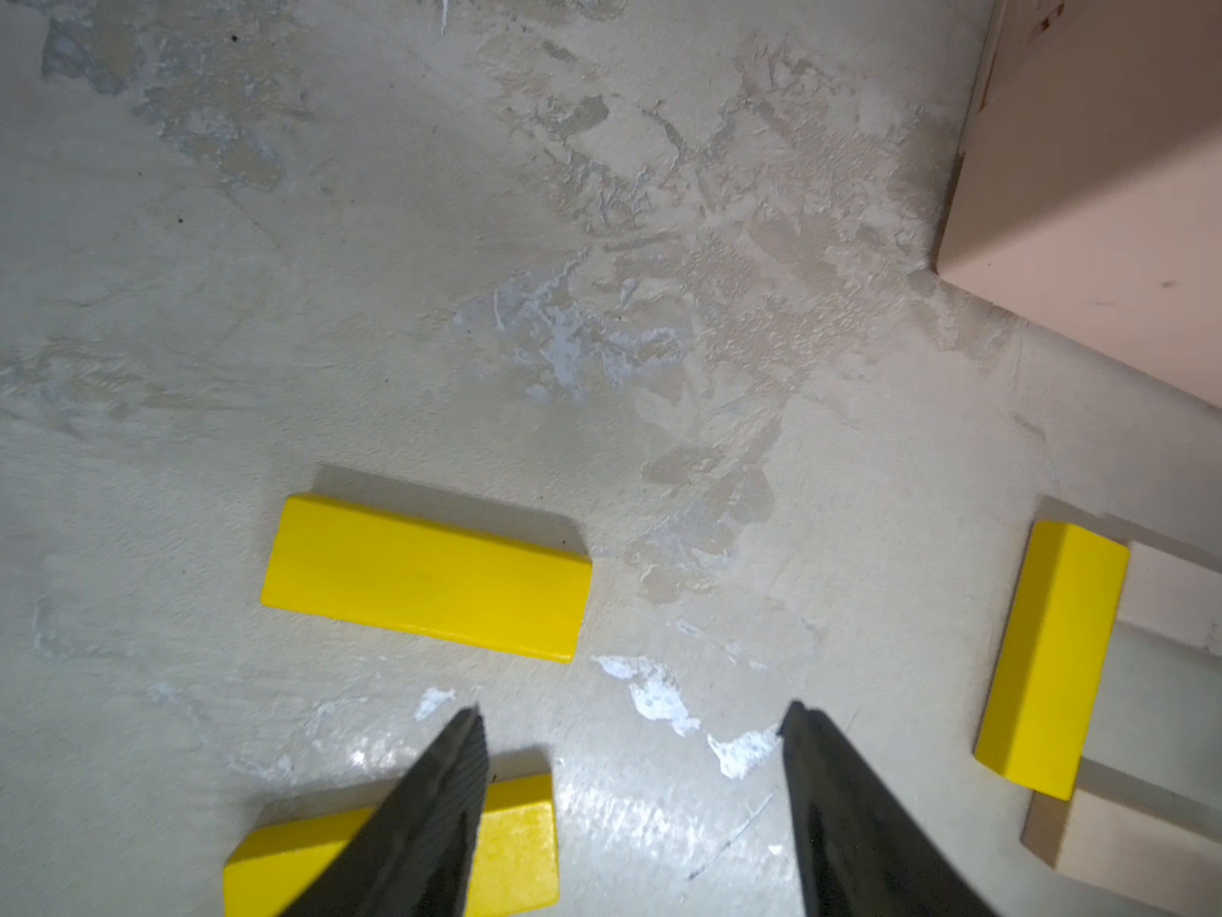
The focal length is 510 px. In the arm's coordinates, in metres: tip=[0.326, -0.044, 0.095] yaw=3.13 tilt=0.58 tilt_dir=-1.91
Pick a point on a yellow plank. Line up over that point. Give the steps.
Yellow plank: at (361, 565)
Where the gripper would land: (605, 625)
Error right in the picture ≈ -0.072 m
Error up in the picture ≈ 0.023 m
Picture right, in the arm's axes = (cos(yaw), sin(yaw)) = (cos(3.13), sin(3.13)) = (-1.000, 0.012)
Picture up, in the arm's axes = (-sin(yaw), cos(yaw)) = (-0.012, -1.000)
Move = error right × picture right + error up × picture up = -0.072 × (-1.000, 0.012) + 0.023 × (-0.012, -1.000) = (0.072, -0.024) m
Target = tip + move = (0.326, -0.044) + (0.072, -0.024) = (0.398, -0.068) m
Length of the move = √(0.072² + (-0.024)²) = 0.076 m
Already lined up (within 0.02 m)? 0.076 ≥ 0.02, so no
